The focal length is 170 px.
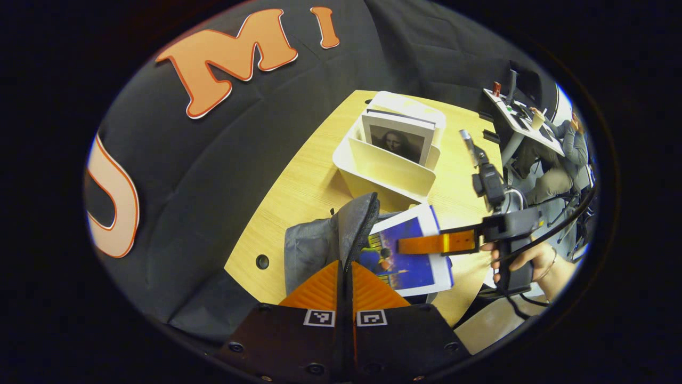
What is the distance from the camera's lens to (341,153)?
0.40 meters

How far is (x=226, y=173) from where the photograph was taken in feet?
1.24

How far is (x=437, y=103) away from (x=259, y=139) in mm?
857

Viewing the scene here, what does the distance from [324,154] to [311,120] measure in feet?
0.60

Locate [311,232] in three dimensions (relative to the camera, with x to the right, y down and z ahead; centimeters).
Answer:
(-7.6, 11.3, 44.5)

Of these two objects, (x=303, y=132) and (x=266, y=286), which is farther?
(x=303, y=132)

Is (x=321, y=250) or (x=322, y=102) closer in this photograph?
(x=321, y=250)

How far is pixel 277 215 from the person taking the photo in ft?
1.79

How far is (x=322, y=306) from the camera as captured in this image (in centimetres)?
7.6

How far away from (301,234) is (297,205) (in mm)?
135

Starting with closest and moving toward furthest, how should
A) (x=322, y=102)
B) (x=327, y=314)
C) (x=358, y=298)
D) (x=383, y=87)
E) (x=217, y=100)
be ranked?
(x=327, y=314) < (x=358, y=298) < (x=217, y=100) < (x=322, y=102) < (x=383, y=87)

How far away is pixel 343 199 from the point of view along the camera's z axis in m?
0.52

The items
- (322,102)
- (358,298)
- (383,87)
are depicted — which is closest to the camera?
(358,298)

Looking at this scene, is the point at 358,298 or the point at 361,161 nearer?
the point at 358,298

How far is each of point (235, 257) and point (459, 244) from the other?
0.66m

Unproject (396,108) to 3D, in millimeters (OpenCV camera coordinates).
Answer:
(176, -310, 444)

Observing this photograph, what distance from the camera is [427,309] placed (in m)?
0.06

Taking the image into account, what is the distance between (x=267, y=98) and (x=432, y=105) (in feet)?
2.48

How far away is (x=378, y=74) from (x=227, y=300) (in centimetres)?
148.4

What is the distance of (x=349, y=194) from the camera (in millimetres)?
530

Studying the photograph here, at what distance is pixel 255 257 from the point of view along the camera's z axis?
488mm

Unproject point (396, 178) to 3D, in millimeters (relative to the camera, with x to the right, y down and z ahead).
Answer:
(162, -57, 465)

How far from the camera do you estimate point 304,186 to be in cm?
58.0
